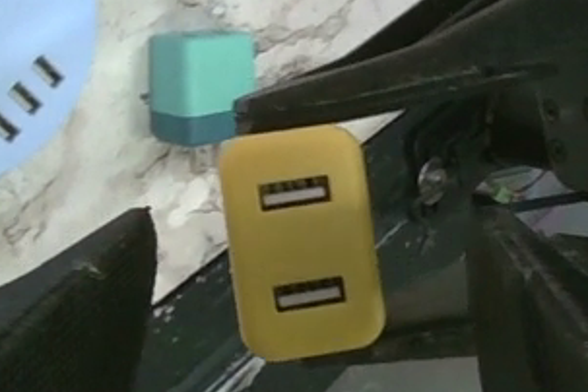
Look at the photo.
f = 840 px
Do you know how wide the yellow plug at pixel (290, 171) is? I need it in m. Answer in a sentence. The yellow plug at pixel (290, 171) measures 0.025 meters across.
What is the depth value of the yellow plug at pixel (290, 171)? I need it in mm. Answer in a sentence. The yellow plug at pixel (290, 171) is at a depth of 148 millimeters.
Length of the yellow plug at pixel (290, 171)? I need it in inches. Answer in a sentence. Judging from the image, the yellow plug at pixel (290, 171) is about 1.6 inches long.
